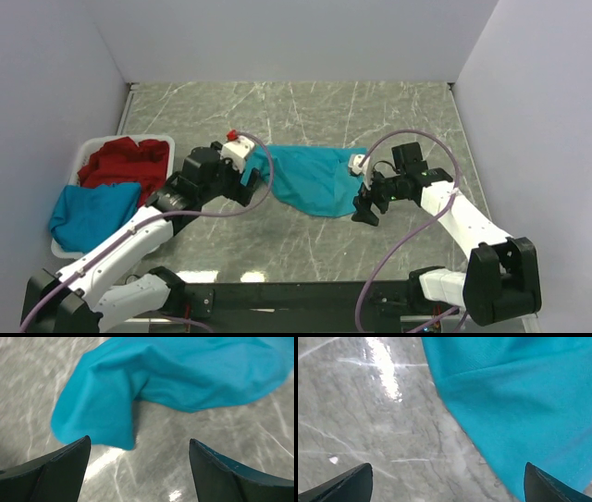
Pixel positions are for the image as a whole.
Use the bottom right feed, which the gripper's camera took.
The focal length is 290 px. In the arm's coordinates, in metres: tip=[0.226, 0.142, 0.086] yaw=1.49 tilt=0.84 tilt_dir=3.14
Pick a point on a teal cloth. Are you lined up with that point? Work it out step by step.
Teal cloth: at (545, 357)
Going straight down, the gripper lands at: (459, 455)
Error right in the picture: about 0.061 m
Error up in the picture: about 0.070 m
Picture right, in the arm's axes = (cos(yaw), sin(yaw)) = (cos(1.49), sin(1.49)) = (0.081, 0.997)
Picture up, in the arm's axes = (-sin(yaw), cos(yaw)) = (-0.997, 0.081)
Move = error right * picture right + error up * picture up = 0.061 * (0.081, 0.997) + 0.070 * (-0.997, 0.081) = (-0.065, 0.066) m
New position = tip + move = (0.226, 0.142) + (-0.065, 0.066) = (0.161, 0.208) m
Distance to move = sqrt((-0.065)^2 + 0.066^2) = 0.093 m
Lined up (within 0.02 m)? 0.093 >= 0.02, so no
